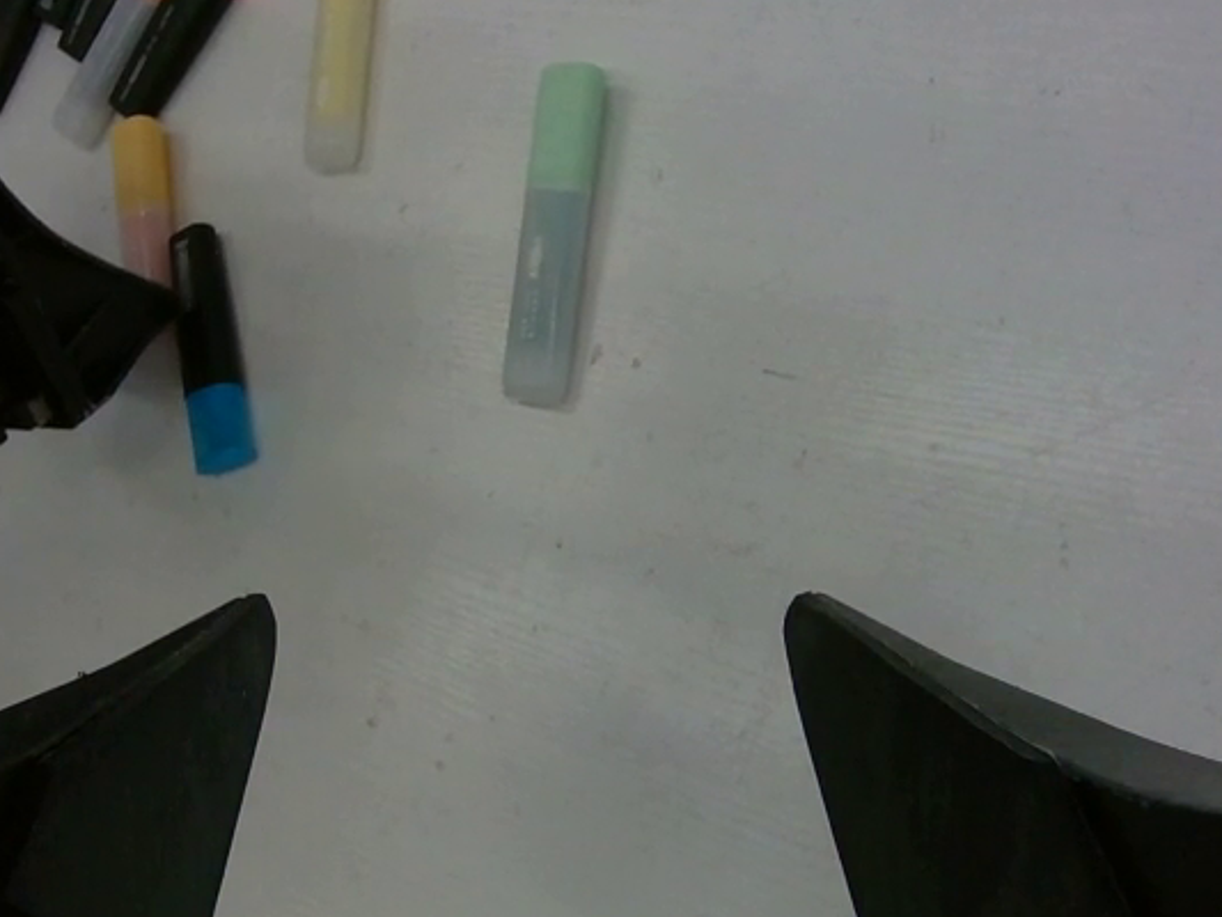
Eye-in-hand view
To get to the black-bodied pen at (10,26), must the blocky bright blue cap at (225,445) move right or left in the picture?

left

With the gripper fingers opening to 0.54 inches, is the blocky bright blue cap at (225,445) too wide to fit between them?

yes

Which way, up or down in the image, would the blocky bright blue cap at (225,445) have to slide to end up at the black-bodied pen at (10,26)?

up

